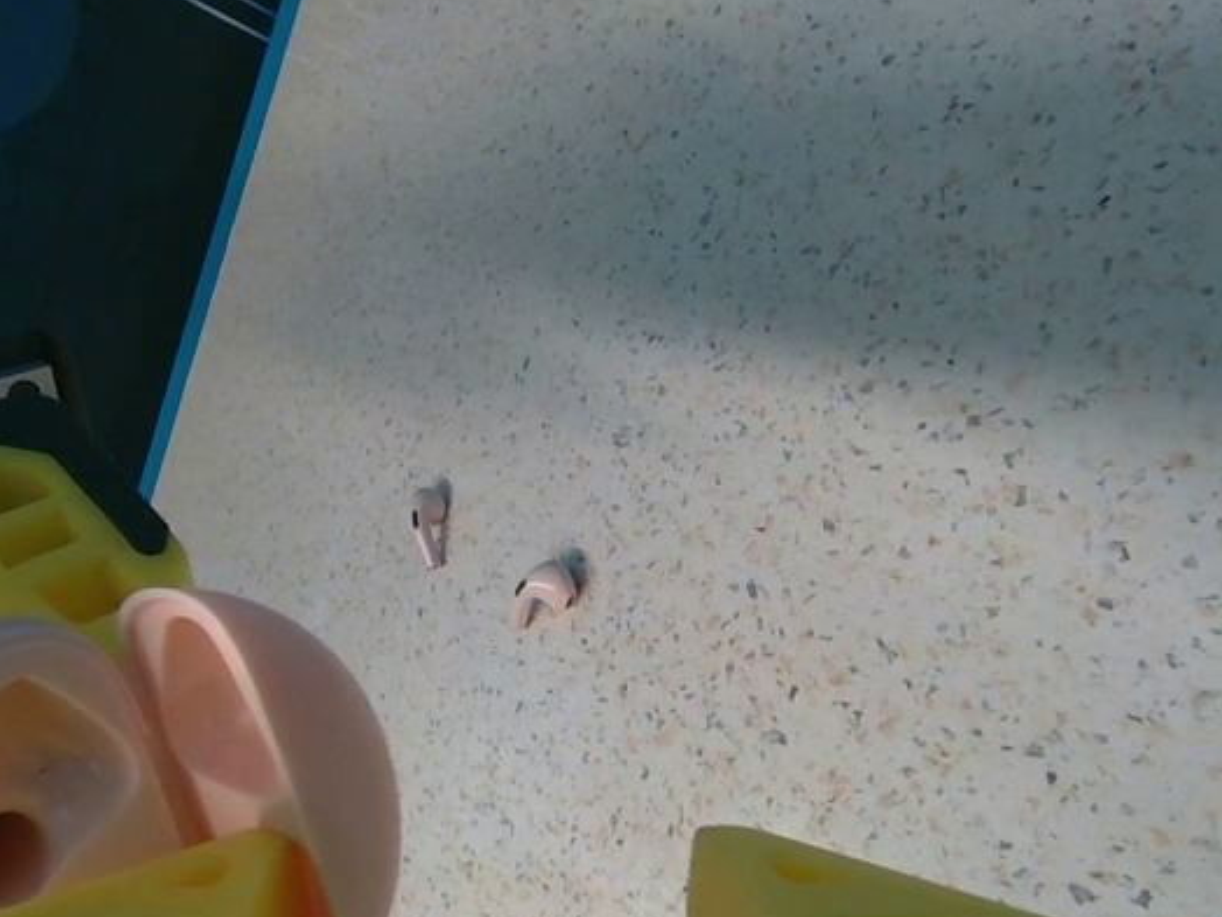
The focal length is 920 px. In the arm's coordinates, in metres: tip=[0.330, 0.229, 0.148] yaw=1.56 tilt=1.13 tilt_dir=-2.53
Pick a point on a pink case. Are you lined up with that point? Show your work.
Pink case: pixel (40, 766)
Going straight down, the gripper lands at: (494, 871)
Offset right in the image ≈ -0.018 m
Offset up in the image ≈ 0.009 m
Image right, in the arm's axes = (cos(yaw), sin(yaw)) = (cos(1.56), sin(1.56)) = (0.011, 1.000)
Image up, in the arm's axes = (-sin(yaw), cos(yaw)) = (-1.000, 0.011)
Move = offset right · image right + offset up · image up = -0.018 · (0.011, 1.000) + 0.009 · (-1.000, 0.011) = (-0.009, -0.018) m
Goal = tip + move = (0.330, 0.229) + (-0.009, -0.018) = (0.321, 0.211) m
Distance to move = √((-0.009)² + (-0.018)²) = 0.02012 m
Lined up (within 0.02 m)? 0.02012 ≥ 0.02, so no
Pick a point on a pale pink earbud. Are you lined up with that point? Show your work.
Pale pink earbud: pixel (549, 586)
Going straight down, the gripper lands at: (494, 871)
Offset right in the image ≈ -0.126 m (as if seen from straight overhead; perspective puts the point's pixel right of the landing spot)
Offset up in the image ≈ 0.086 m
Image right, in the arm's axes = (cos(yaw), sin(yaw)) = (cos(1.56), sin(1.56)) = (0.011, 1.000)
Image up, in the arm's axes = (-sin(yaw), cos(yaw)) = (-1.000, 0.011)
Move = offset right · image right + offset up · image up = -0.126 · (0.011, 1.000) + 0.086 · (-1.000, 0.011) = (-0.087, -0.125) m
Goal = tip + move = (0.330, 0.229) + (-0.087, -0.125) = (0.243, 0.104) m
Distance to move = √((-0.087)² + (-0.125)²) = 0.152 m
Lined up (within 0.02 m)? 0.152 ≥ 0.02, so no
